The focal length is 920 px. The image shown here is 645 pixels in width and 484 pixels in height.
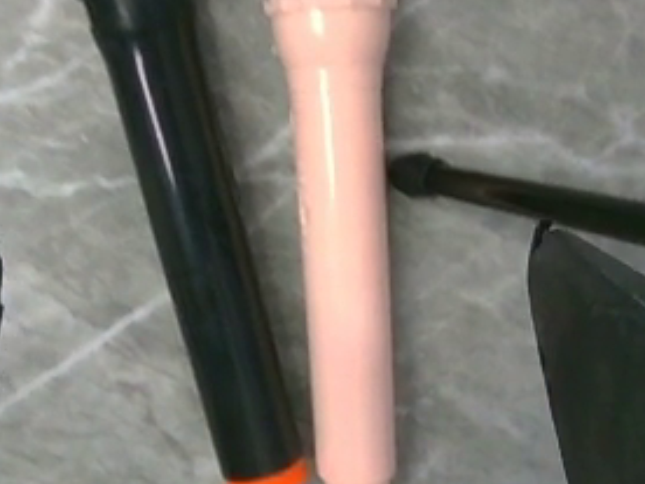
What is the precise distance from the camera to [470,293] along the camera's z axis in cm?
38.3

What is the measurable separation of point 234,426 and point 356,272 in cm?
7.5

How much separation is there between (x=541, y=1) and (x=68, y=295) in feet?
0.748

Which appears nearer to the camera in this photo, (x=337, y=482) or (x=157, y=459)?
(x=337, y=482)

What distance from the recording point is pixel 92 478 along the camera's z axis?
391 mm

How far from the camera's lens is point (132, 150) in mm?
345

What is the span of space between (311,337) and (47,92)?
146mm

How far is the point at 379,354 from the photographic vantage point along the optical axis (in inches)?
14.05

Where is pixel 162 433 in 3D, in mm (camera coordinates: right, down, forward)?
(-66, 78, 389)

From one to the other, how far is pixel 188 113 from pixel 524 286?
0.154 meters

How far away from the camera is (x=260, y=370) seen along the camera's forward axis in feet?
1.169

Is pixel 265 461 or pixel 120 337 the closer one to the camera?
pixel 265 461

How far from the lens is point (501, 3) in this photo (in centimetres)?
36.8

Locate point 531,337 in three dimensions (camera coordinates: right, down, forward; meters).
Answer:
(0.085, 0.038, 0.385)

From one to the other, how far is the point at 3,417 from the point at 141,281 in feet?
0.266

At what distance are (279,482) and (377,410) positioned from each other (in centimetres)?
4.6

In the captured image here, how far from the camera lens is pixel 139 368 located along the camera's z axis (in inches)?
15.17

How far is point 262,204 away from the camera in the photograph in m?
0.377

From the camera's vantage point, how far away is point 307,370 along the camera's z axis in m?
0.384

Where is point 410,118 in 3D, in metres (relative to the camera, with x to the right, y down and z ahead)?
(0.035, -0.051, 0.373)
